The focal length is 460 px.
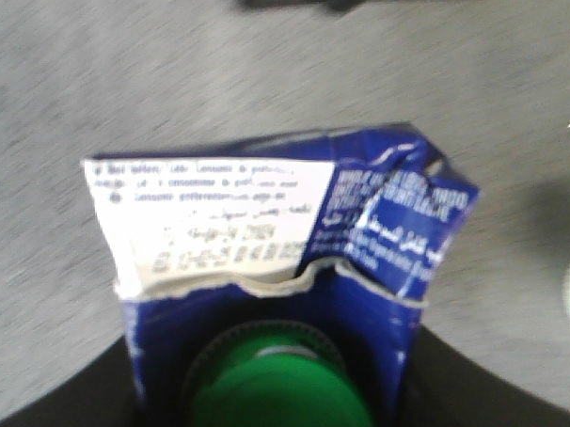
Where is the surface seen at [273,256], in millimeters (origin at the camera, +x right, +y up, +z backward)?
(-2, -7, -77)

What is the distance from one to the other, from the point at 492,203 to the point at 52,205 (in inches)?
12.56

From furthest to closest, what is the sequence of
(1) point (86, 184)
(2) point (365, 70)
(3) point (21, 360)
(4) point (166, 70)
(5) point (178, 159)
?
1. (2) point (365, 70)
2. (4) point (166, 70)
3. (1) point (86, 184)
4. (3) point (21, 360)
5. (5) point (178, 159)

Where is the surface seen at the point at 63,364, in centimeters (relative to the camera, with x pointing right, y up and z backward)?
(-12.5, -8.5, -26.7)

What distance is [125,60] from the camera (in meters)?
0.305

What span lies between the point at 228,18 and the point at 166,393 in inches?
12.02

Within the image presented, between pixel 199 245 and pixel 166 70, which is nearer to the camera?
pixel 199 245

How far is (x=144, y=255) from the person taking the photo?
67mm

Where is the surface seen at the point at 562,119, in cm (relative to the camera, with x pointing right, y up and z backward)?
(24.2, 8.2, -40.3)

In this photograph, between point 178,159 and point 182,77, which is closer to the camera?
point 178,159

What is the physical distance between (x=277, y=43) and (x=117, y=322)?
0.221 metres

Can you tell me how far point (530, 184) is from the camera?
15.13 inches

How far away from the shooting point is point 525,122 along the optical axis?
393mm

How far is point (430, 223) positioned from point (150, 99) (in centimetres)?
27.1

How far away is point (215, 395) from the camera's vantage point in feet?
0.239

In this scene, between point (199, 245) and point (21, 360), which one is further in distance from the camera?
point (21, 360)

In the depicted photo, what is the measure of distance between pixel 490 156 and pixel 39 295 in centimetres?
34.1

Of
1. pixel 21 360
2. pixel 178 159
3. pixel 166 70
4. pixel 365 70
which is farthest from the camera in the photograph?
pixel 365 70

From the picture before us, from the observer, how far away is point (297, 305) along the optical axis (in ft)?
0.274

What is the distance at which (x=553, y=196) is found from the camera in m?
0.389

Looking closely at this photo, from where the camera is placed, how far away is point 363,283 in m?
0.080

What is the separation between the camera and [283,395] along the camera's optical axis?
74 mm

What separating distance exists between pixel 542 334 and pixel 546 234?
7.9cm
